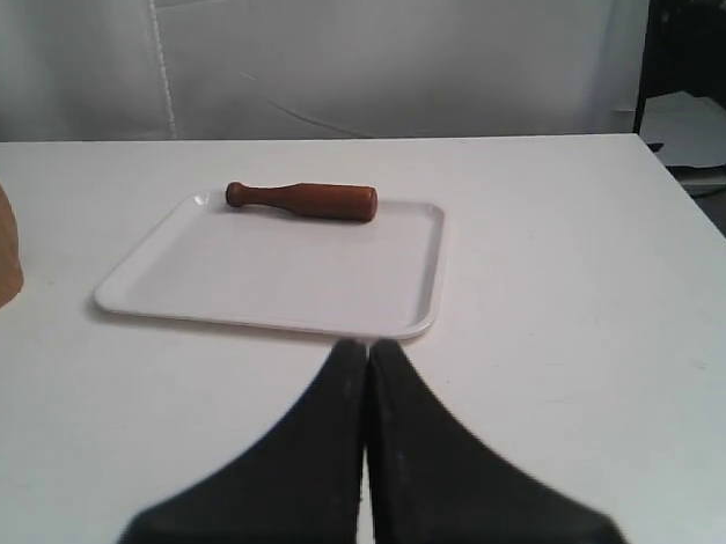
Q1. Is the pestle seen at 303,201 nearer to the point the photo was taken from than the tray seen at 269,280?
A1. nope

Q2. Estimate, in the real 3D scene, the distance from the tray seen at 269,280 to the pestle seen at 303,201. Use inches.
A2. approximately 4.2 in

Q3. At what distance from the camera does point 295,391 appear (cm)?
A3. approximately 36.8 cm

